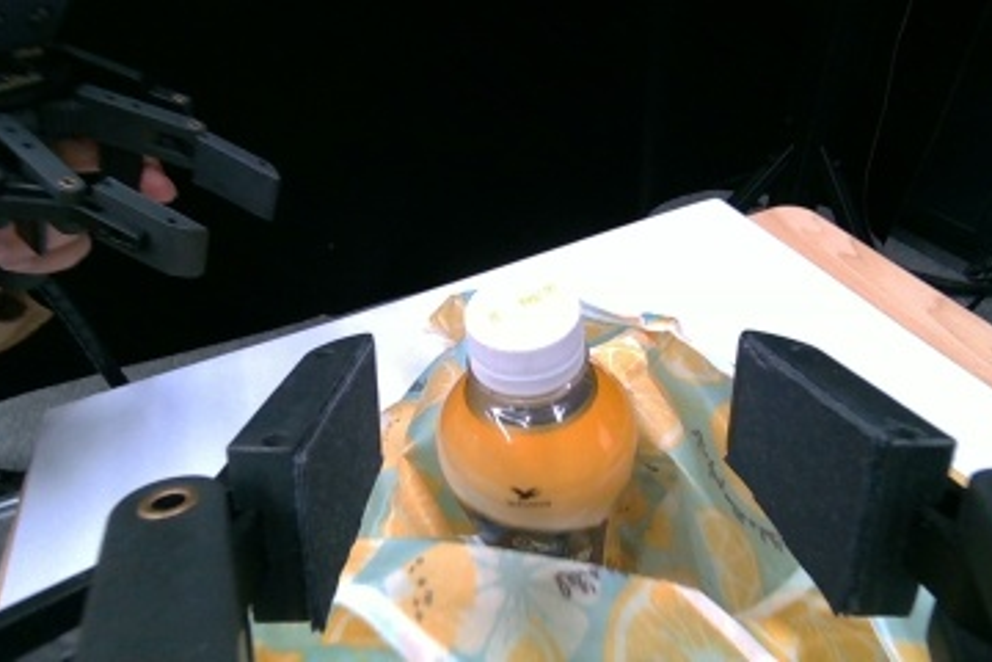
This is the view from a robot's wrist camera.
Input: i wonder if the bottle is wider than 0.04 meters
Output: yes
Input: narrower than 0.01 meters, the cap?
Output: no
Input: depth from camera for the cap
Output: 0.147 meters
